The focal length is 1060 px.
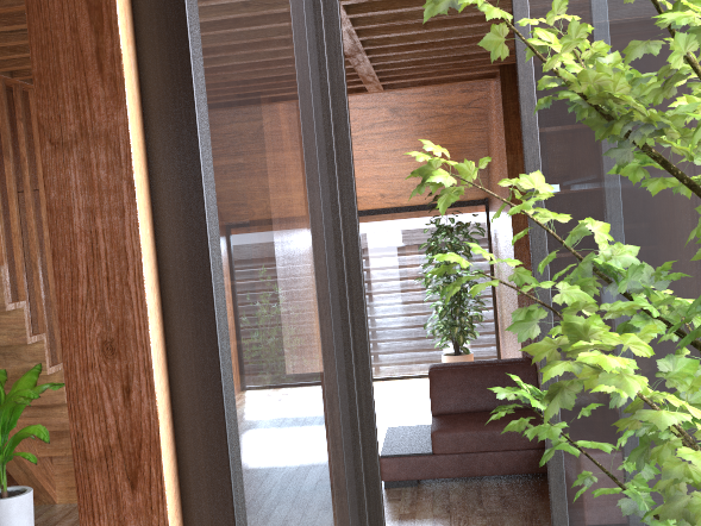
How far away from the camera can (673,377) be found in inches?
83.9

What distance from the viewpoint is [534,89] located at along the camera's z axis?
10.2 feet

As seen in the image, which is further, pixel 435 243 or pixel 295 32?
pixel 435 243

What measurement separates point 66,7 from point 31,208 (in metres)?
4.28

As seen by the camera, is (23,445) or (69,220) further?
(23,445)

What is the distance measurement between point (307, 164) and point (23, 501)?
2751 millimetres

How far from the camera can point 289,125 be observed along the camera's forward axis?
240 centimetres

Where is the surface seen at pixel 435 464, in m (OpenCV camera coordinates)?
(0.45, 1.09, 5.70)

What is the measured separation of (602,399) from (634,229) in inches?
20.0

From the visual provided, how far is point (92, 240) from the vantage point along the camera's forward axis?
3.61 ft

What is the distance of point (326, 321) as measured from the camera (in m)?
2.78

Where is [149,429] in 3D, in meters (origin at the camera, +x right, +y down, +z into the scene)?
(-0.21, 0.18, 1.11)

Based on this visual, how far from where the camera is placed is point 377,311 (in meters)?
9.57

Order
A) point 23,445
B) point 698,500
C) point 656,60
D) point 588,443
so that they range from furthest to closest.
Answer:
point 23,445 → point 656,60 → point 588,443 → point 698,500

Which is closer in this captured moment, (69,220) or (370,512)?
(69,220)

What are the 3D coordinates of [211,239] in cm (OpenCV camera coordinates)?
(-15, -3, 116)

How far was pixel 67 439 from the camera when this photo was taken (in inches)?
226

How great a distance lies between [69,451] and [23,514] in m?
1.09

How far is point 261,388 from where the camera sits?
1767mm

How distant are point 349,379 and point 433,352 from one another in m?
6.46

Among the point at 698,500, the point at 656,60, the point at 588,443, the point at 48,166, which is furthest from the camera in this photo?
the point at 656,60

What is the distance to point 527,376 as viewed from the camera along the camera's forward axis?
612 centimetres

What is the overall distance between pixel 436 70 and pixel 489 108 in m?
1.76
